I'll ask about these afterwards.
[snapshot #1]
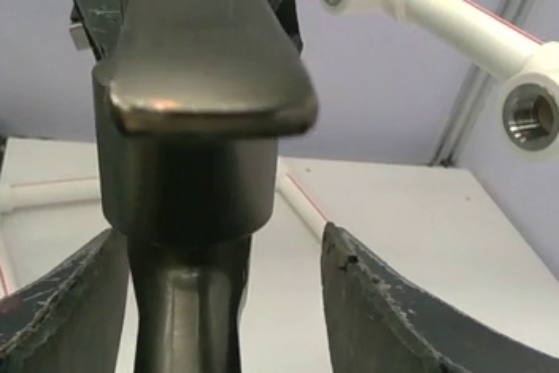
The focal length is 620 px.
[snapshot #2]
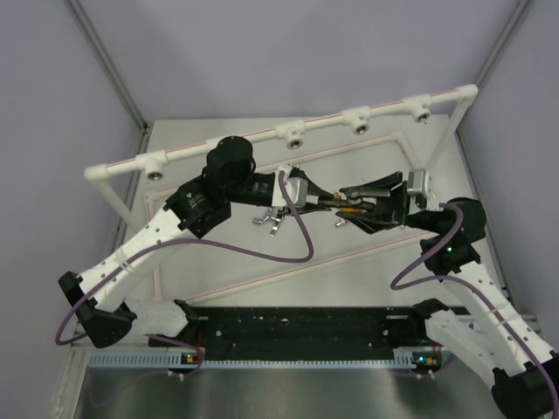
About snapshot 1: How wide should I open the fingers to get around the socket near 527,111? 2.7 cm.
